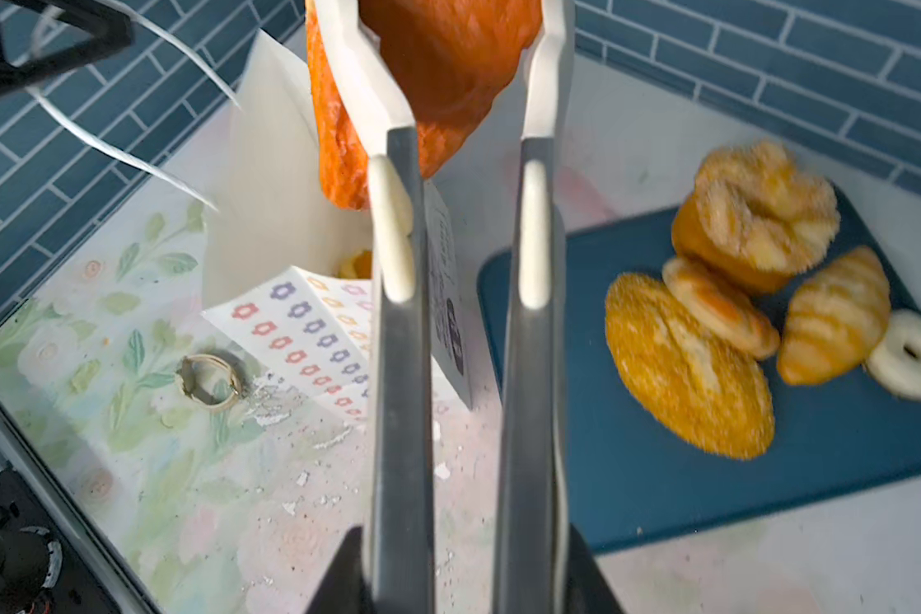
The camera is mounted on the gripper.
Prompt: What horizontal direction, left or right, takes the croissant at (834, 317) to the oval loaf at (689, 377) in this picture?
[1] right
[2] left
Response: [2]

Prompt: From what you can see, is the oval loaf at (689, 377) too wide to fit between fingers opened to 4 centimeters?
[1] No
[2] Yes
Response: [2]

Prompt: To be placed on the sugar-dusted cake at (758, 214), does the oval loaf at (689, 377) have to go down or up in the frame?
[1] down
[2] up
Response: [2]

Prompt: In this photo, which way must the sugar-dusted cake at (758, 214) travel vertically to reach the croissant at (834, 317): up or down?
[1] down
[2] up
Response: [1]

